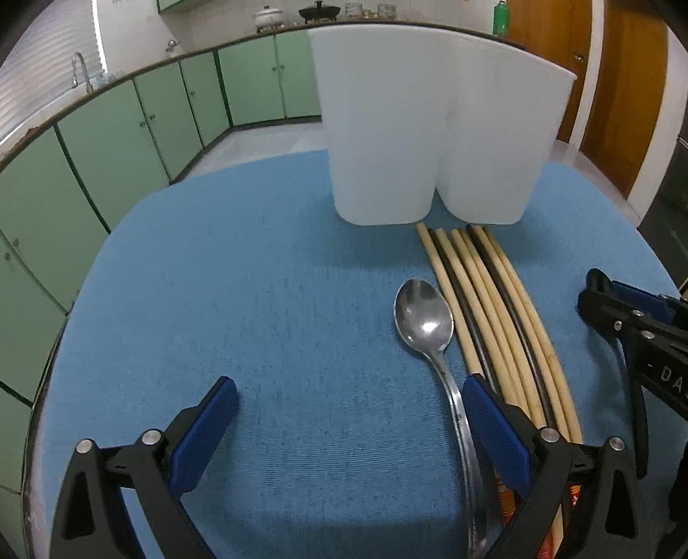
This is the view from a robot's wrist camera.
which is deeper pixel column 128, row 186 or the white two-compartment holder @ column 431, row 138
Pixel column 128, row 186
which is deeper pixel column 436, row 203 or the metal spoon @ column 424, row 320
Pixel column 436, row 203
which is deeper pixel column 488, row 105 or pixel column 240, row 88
Pixel column 240, row 88
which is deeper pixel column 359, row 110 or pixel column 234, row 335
Pixel column 234, row 335
